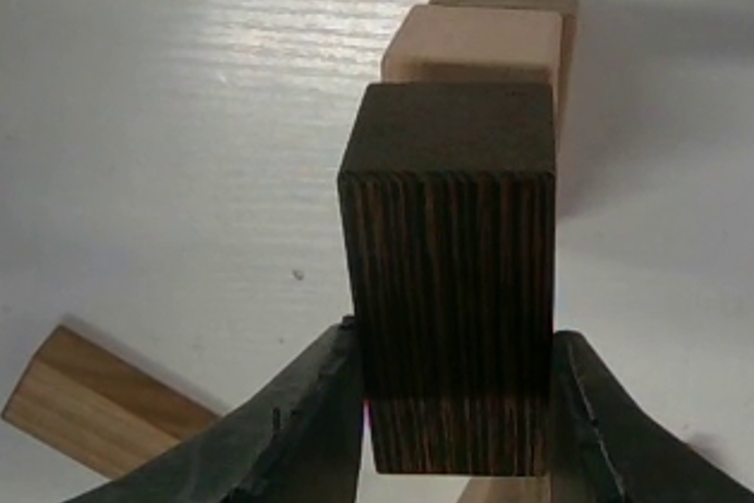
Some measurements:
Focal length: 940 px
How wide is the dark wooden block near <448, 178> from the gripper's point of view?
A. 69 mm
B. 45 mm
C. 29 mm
C.
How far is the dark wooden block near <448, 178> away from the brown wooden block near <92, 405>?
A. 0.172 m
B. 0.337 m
A.
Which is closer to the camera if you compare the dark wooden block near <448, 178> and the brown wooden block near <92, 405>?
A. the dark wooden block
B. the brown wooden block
A.
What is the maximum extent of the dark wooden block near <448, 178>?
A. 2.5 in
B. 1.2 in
A.
